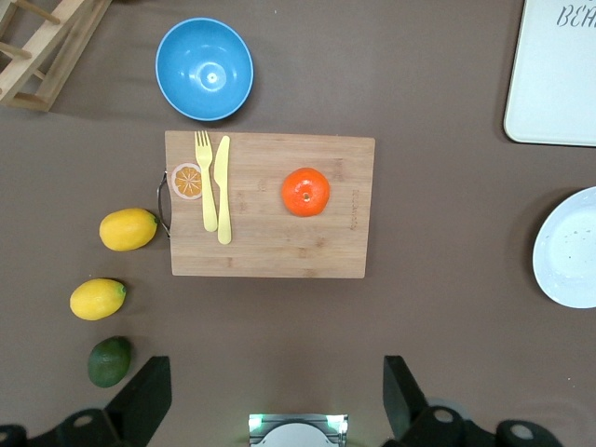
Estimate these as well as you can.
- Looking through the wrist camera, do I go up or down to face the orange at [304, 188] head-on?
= up
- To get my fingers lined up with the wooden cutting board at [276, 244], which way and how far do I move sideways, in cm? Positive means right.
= -3
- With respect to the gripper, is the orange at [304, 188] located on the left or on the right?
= right
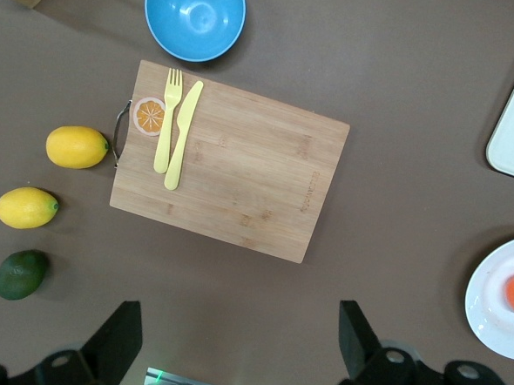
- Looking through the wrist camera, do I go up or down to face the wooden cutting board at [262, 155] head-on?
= up
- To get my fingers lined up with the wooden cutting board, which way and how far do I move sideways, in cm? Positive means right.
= +1
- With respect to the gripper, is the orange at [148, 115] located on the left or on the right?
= left
